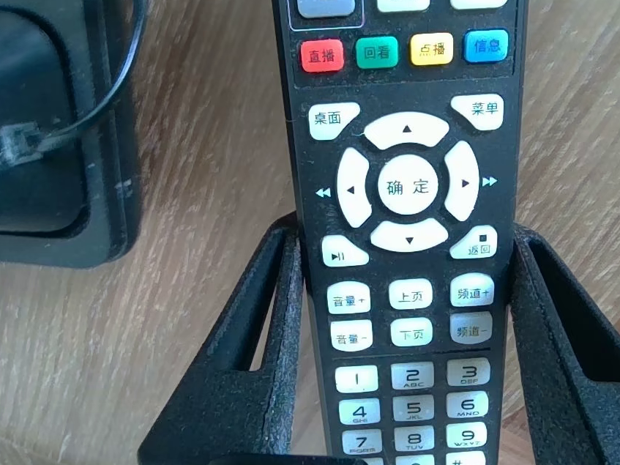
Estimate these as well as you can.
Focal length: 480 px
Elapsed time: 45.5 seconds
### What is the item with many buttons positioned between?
The two gripper fingers

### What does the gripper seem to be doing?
Gripping a remote control

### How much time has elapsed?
The elapsed time is 45.5 seconds.

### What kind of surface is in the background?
A brown wood-grain surface

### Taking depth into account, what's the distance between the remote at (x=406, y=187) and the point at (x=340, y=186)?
approximately 1.4 centimetres

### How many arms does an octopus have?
An octopus has eight arms.

